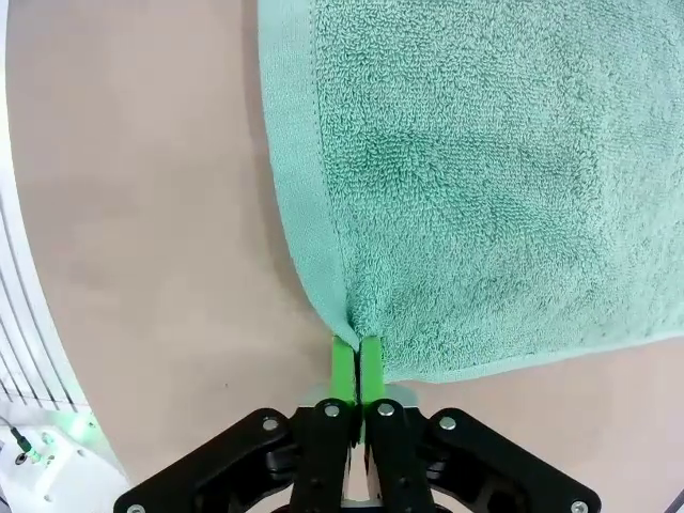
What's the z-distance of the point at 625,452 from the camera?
About 21.7 cm.
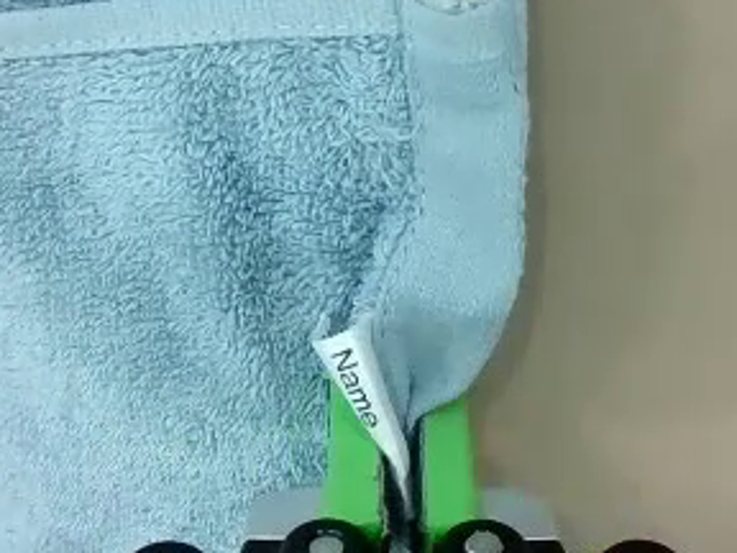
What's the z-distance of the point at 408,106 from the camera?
About 13.3 cm.
